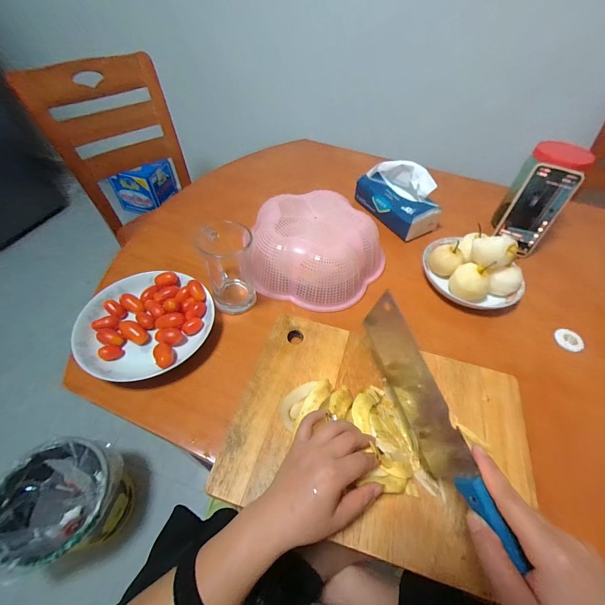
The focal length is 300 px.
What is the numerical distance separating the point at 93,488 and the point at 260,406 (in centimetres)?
62.2

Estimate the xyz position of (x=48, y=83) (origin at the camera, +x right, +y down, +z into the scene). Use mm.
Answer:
(-717, -617, 842)

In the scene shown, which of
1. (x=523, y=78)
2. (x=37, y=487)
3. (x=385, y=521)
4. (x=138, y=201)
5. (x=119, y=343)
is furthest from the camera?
(x=138, y=201)

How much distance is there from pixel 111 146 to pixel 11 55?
0.910 ft

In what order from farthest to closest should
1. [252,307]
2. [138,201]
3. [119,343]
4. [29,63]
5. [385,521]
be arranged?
[138,201] → [29,63] → [252,307] → [119,343] → [385,521]

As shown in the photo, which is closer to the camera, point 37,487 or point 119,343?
point 119,343

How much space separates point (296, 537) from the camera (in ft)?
0.849

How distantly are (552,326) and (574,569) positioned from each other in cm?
42.1

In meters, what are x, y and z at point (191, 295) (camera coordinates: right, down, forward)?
(-0.174, -0.011, 0.468)

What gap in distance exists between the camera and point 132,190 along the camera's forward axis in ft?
5.181

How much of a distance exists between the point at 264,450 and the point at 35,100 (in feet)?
3.615

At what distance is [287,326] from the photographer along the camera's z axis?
0.455 metres

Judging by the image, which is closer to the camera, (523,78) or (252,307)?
(252,307)

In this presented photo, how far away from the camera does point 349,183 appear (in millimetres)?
799

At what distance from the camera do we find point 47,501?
0.727 meters

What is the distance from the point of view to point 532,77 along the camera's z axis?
40.59 inches

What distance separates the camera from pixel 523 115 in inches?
43.10

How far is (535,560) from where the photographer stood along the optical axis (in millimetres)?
197

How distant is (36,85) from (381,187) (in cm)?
98.6

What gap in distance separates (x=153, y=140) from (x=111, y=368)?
97.8 cm

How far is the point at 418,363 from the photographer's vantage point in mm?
292

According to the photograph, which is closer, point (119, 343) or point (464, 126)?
point (119, 343)

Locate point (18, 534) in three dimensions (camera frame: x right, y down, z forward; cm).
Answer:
(-63.1, 51.5, 66.3)
